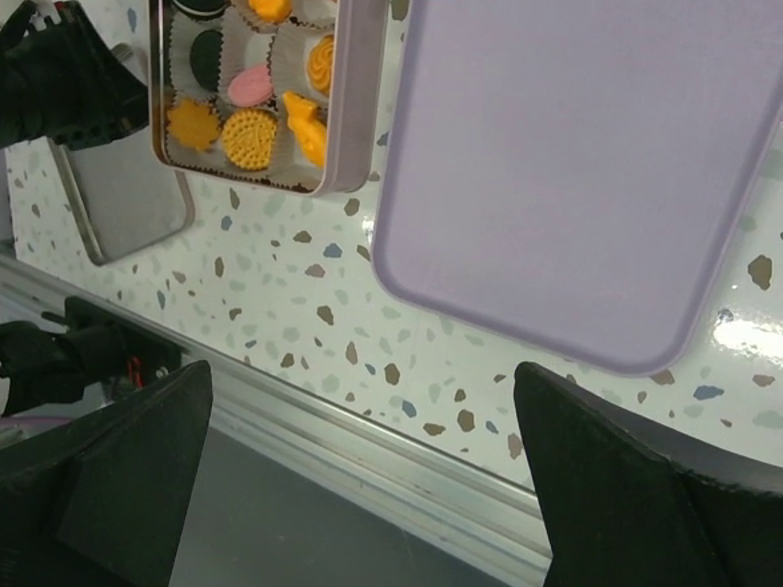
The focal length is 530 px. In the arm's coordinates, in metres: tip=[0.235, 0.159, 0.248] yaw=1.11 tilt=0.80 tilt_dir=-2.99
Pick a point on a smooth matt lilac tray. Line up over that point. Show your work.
Smooth matt lilac tray: pixel (586, 123)
Where the gripper would land: (549, 258)
Gap right in the image ≈ 0.015 m
Gap up in the image ≈ 0.084 m
Image right, in the arm's axes = (cos(yaw), sin(yaw)) = (cos(1.11), sin(1.11)) = (0.445, 0.896)
Image up, in the arm's axes = (-sin(yaw), cos(yaw)) = (-0.896, 0.445)
Move = gap right × image right + gap up × image up = 0.015 × (0.445, 0.896) + 0.084 × (-0.896, 0.445) = (-0.069, 0.051) m
Goal = tip + move = (0.235, 0.159) + (-0.069, 0.051) = (0.166, 0.210) m
Distance to move = √((-0.069)² + 0.051²) = 0.086 m
Lined up already (within 0.02 m)? 0.086 ≥ 0.02, so no
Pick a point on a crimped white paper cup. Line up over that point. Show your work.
Crimped white paper cup: pixel (295, 40)
Where the gripper would land: (549, 258)
Gap right in the image ≈ -0.191 m
Gap up in the image ≈ 0.151 m
Image right, in the arm's axes = (cos(yaw), sin(yaw)) = (cos(1.11), sin(1.11)) = (0.445, 0.896)
Image up, in the arm's axes = (-sin(yaw), cos(yaw)) = (-0.896, 0.445)
Move = gap right × image right + gap up × image up = -0.191 × (0.445, 0.896) + 0.151 × (-0.896, 0.445) = (-0.220, -0.104) m
Goal = tip + move = (0.235, 0.159) + (-0.220, -0.104) = (0.015, 0.055) m
Distance to move = √((-0.220)² + (-0.104)²) = 0.243 m
Lined up already (within 0.02 m)? 0.243 ≥ 0.02, so no
